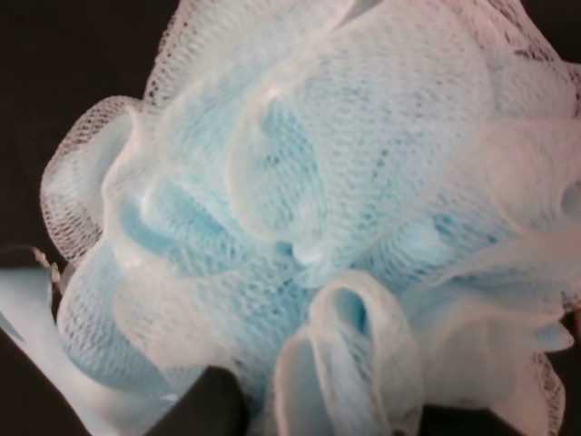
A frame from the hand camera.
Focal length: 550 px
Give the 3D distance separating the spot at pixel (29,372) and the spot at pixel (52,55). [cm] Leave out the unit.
16.1
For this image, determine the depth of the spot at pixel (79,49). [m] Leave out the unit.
0.258
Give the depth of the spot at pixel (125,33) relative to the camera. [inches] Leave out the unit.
10.1
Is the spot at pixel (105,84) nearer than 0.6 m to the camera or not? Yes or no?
Yes.
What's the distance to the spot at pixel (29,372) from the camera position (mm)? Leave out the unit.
291
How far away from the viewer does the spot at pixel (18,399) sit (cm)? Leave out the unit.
29.4
